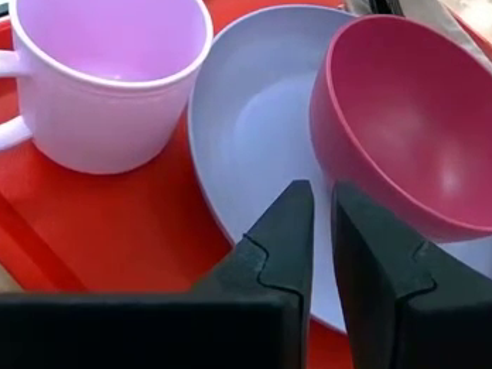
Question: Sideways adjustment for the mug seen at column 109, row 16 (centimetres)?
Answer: Should be 10.6 centimetres to the left.

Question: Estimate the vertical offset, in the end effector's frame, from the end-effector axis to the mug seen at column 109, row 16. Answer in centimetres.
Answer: Shift 2.7 centimetres up.

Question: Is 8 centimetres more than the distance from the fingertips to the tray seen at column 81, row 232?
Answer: no

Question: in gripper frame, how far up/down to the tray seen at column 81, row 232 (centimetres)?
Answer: It's 7.7 centimetres down in the gripper's frame.

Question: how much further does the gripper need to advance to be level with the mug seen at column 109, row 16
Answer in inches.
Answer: That'd be 6.2 inches.

